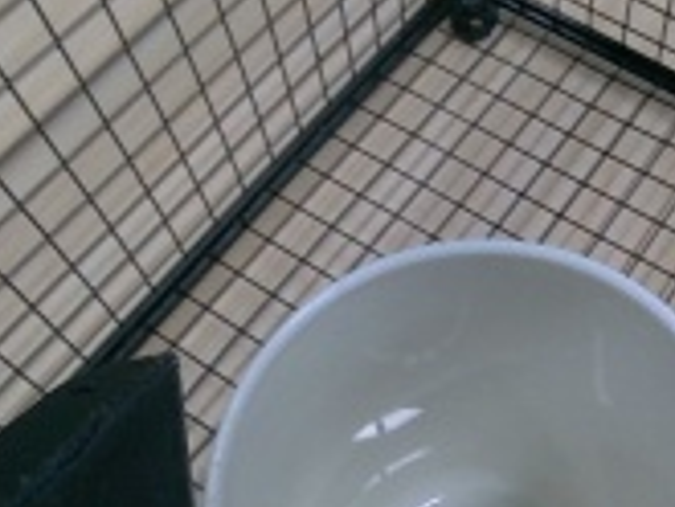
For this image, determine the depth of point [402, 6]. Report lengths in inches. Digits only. 11.5
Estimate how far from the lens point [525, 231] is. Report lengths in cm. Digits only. 25.3
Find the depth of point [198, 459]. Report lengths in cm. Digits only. 23.5
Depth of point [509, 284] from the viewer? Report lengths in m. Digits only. 0.135
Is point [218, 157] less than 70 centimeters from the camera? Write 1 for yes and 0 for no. 1
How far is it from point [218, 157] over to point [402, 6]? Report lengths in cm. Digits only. 7.7
